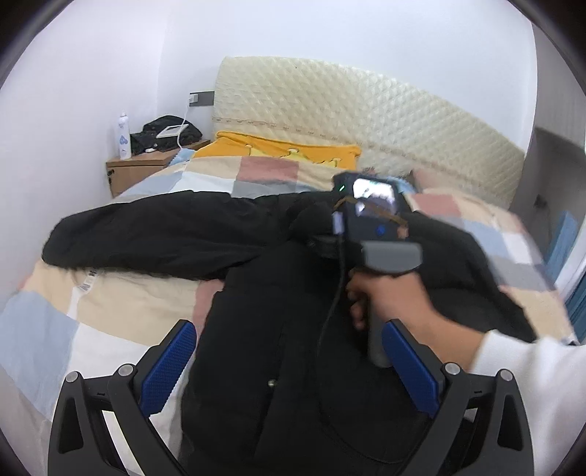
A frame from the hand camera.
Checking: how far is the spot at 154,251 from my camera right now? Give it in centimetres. 30.3 centimetres
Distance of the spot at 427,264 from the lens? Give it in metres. 0.303 metres
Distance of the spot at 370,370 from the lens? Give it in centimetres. 19.5 centimetres
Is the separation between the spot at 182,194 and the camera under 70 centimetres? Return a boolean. true
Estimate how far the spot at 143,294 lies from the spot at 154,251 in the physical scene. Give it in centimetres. 7.0 centimetres
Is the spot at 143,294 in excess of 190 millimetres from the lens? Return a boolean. true
